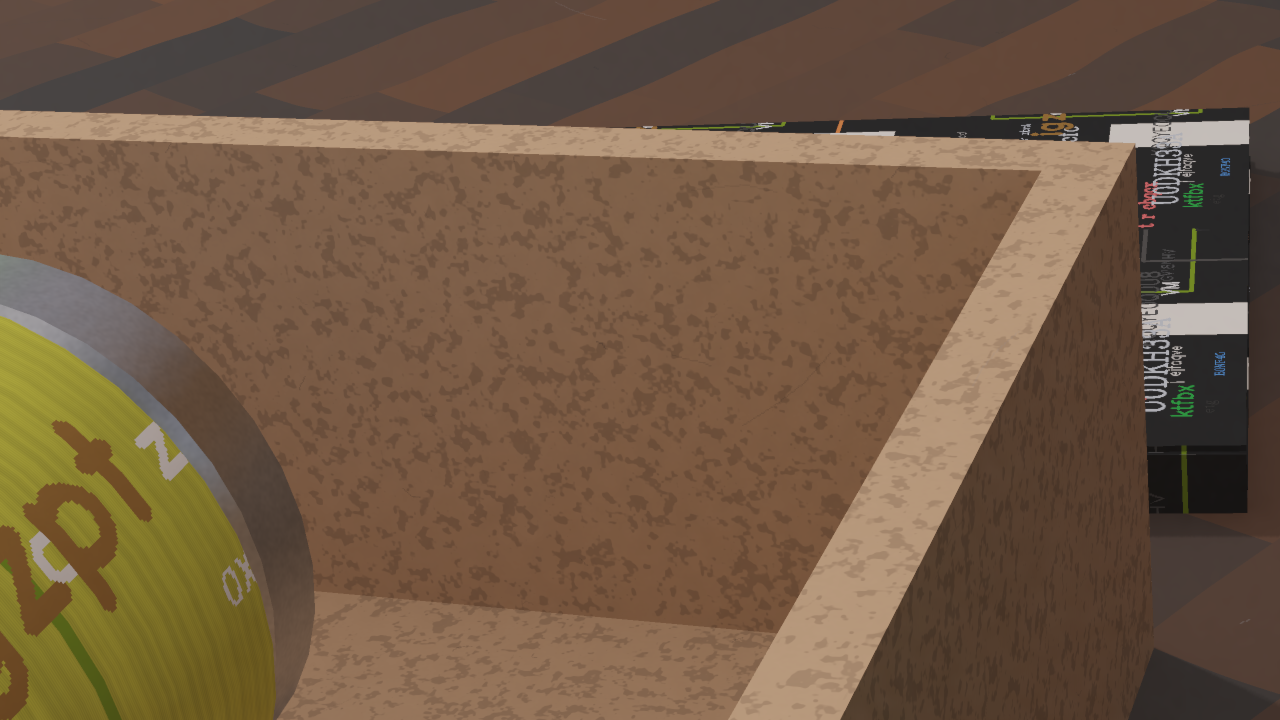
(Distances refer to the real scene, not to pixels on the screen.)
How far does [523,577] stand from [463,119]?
21.4cm

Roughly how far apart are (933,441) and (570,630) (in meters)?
0.12

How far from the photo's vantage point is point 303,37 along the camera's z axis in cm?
68.0

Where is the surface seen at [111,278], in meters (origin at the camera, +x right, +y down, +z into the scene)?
(-0.077, -0.012, 0.424)

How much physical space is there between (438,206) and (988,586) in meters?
0.12

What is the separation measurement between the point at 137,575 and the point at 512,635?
107mm

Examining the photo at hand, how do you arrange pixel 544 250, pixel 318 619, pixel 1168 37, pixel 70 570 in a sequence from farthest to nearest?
1. pixel 1168 37
2. pixel 318 619
3. pixel 544 250
4. pixel 70 570

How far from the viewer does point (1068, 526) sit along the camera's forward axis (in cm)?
34.6

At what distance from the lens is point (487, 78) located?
0.64 metres

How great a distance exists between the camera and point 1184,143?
0.54 metres

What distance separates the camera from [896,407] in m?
0.39

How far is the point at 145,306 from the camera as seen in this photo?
1.391ft

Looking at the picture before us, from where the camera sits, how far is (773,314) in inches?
15.32

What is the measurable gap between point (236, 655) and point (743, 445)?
0.09 m

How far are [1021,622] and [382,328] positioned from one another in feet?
0.40

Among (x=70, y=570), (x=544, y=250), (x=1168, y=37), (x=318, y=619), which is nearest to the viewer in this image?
(x=70, y=570)

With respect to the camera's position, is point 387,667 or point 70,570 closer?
point 70,570

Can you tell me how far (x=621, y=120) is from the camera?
23.97 inches

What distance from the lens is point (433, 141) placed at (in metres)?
0.40

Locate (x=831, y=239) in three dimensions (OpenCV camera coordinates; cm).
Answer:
(2.5, -1.6, 38.1)

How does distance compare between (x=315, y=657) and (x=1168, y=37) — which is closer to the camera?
(x=315, y=657)

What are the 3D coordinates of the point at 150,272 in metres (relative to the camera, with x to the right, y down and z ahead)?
(-0.071, -0.013, 0.421)
